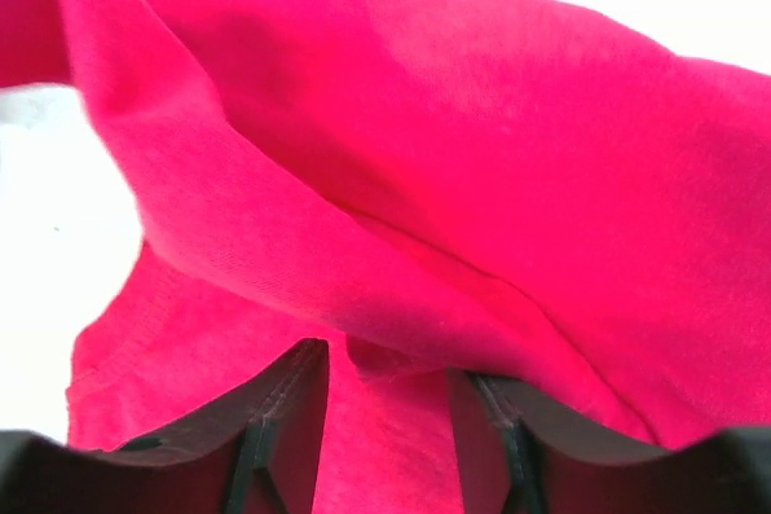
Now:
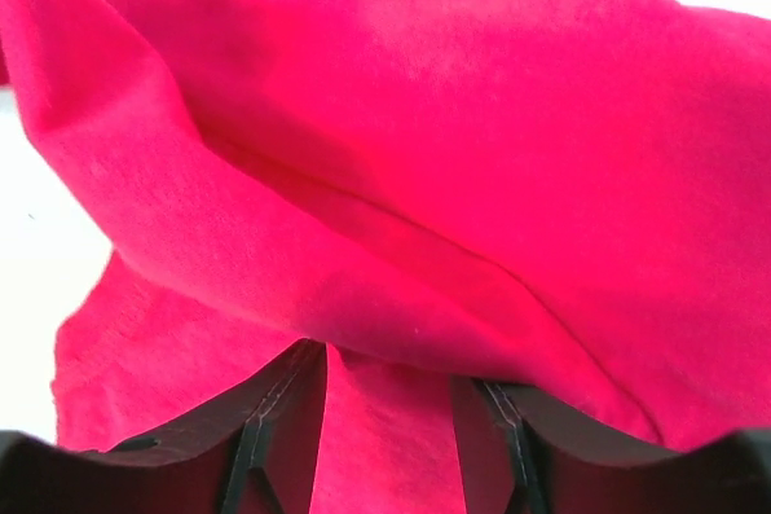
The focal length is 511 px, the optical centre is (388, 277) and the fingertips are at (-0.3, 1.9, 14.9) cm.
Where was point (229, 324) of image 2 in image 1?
[245, 336]
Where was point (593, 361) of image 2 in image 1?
[596, 374]
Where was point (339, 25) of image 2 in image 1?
[366, 58]
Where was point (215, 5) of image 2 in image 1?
[255, 34]
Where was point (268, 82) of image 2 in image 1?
[301, 109]
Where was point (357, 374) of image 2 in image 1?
[368, 386]
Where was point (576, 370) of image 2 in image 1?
[581, 382]
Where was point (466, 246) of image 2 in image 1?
[474, 266]
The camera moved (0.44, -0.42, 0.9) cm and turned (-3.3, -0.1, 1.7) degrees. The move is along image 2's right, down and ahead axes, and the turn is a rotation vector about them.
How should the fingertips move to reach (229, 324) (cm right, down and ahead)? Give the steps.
Same point in image 1: (245, 336)
Lens distortion: small
With the camera's turn undone = (245, 336) rotated by (3.3, 0.1, -1.7) degrees = (248, 310)
Parallax in x = 248 - 229 = 19 px
Pixels from centre = 248 - 388 = -140 px
Depth = (focal length · move right - pixels from centre · move ahead) / parallax = (511 · 0.44 - (-140) · 0.9) / 19 = (224.84 - (-126)) / 19 = 350.84 / 19 = 18.5 cm
Right of the camera = (x - centre x) · depth / focal length = (229 - 388) · 18.5 / 511 = -5.8 cm
Down from the camera = (y - centre y) · depth / focal length = (324 - 277) · 18.5 / 511 = 1.7 cm
From the fingertips = (right, down, depth) - fingertips = (-5.8, 1.7, 18.5) - (-0.3, 1.9, 14.9) = (-5.5, -0.2, 3.6) cm
Is that point where the fingertips would close? no
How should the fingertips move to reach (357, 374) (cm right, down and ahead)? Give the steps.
Same point in image 1: (368, 386)
Lens distortion: small
With the camera's turn undone = (368, 386) rotated by (3.3, 0.1, -1.7) degrees = (372, 356)
Parallax in y = 356 - 374 = -18 px
Pixels from centre = 356 - 277 = 79 px
Depth = (focal length · move down - pixels from centre · move ahead) / parallax = (511 · (-0.42) - 79 · 0.9) / (-18) = (-214.62 - 71.1) / (-18) = -285.72 / (-18) = 15.9 cm
Right of the camera = (x - centre x) · depth / focal length = (357 - 388) · 15.9 / 511 = -1.0 cm
Down from the camera = (y - centre y) · depth / focal length = (374 - 277) · 15.9 / 511 = 3.0 cm
From the fingertips = (right, down, depth) - fingertips = (-1.0, 3.0, 15.9) - (-0.3, 1.9, 14.9) = (-0.7, 1.1, 1.0) cm
Is that point where the fingertips would close? maybe
